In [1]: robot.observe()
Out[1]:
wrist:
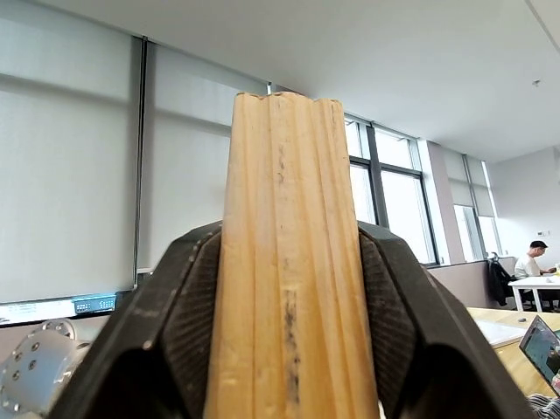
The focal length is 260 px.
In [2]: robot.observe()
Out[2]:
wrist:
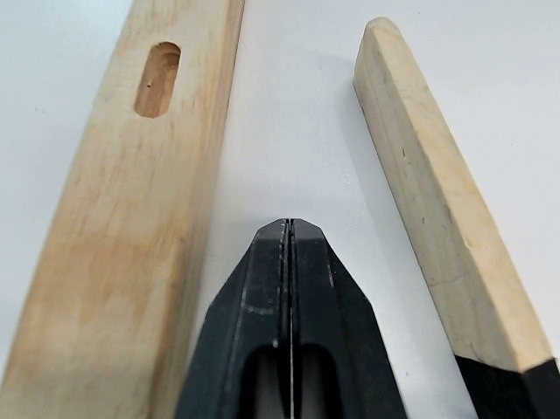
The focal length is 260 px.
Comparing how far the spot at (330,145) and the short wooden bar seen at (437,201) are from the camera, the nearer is the short wooden bar seen at (437,201).
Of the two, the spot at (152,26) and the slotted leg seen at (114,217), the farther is the spot at (152,26).
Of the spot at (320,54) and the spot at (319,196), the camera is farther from the spot at (320,54).
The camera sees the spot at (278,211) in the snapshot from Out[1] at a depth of 3.1 in.
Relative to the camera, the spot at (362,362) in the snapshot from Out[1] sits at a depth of 2.6 in.
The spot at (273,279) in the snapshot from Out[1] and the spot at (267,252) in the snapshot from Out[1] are 0.3 in apart.
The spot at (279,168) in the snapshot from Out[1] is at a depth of 3.4 in.
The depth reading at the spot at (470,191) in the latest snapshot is 3.3 in.
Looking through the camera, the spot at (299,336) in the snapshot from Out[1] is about 2.6 in away.
